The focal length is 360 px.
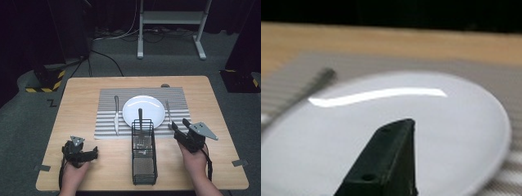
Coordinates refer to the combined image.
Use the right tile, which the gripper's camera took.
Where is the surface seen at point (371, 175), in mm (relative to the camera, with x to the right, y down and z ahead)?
(-4, 16, 75)

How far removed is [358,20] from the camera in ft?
5.159

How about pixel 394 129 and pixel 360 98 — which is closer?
pixel 394 129

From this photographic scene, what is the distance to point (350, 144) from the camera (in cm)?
31.1

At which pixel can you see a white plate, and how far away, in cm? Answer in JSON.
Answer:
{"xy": [348, 144], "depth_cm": 31.1}

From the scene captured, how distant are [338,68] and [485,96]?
211 mm

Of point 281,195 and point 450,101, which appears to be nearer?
point 281,195

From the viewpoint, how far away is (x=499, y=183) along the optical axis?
241mm

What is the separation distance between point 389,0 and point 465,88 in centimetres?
129.9

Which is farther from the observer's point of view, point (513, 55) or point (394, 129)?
point (513, 55)

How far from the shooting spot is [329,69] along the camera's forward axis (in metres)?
0.446

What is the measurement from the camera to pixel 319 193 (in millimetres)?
263

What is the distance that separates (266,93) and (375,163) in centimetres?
38.2

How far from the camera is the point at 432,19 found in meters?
1.684

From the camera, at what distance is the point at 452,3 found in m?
1.869

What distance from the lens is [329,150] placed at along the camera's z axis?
1.012 feet

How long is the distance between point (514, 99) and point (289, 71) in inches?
11.22

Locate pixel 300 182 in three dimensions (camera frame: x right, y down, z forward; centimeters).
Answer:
(-6.5, 6.2, 27.8)
